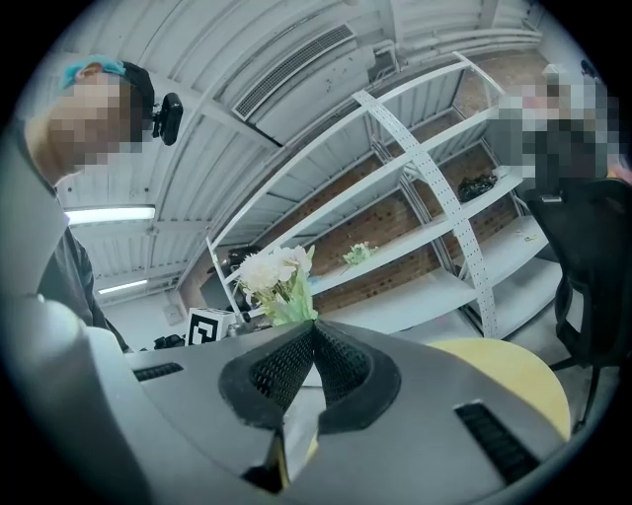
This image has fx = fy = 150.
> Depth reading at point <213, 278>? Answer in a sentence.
The depth is 1.90 m.
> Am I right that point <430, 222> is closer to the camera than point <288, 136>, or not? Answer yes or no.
yes
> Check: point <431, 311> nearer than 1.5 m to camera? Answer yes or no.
yes
